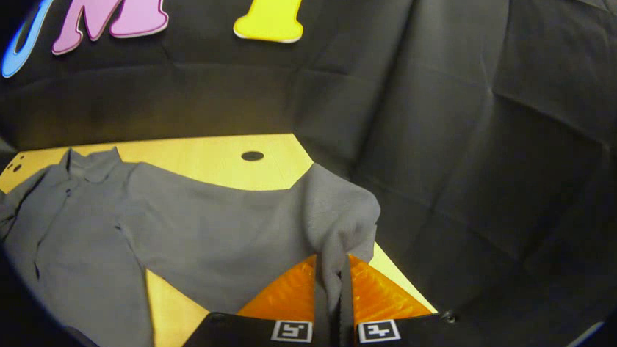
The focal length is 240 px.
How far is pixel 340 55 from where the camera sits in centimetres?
53.2

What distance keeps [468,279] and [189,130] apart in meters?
0.84

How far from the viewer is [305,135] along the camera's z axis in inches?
26.62

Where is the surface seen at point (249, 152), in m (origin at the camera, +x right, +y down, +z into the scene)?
(-0.136, -0.052, 0.527)

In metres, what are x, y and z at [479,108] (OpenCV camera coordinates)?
(0.363, -0.154, 0.389)

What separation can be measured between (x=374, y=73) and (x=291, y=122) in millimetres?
280

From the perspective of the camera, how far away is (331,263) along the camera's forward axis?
12.8 cm

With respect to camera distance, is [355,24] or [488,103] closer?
[488,103]

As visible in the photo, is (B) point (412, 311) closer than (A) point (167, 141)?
Yes

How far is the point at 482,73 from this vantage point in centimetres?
36.3

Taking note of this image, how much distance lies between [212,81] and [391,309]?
1.897 feet

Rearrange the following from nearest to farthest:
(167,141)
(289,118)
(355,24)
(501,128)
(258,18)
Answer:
(501,128) → (258,18) → (355,24) → (167,141) → (289,118)

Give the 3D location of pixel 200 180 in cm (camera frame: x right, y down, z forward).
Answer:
(-20.0, 1.6, 40.6)

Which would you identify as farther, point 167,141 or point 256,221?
point 167,141

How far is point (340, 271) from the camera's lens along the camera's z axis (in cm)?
12.2

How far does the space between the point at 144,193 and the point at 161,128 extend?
298 mm

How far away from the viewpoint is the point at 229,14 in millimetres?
373

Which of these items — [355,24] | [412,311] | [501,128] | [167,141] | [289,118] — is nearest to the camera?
[412,311]

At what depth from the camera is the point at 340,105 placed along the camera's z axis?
2.039 ft

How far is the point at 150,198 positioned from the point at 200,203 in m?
0.09

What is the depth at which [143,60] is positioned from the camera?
1.242 feet

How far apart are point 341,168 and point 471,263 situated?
49.3 centimetres

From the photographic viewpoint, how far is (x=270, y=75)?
1.732 feet
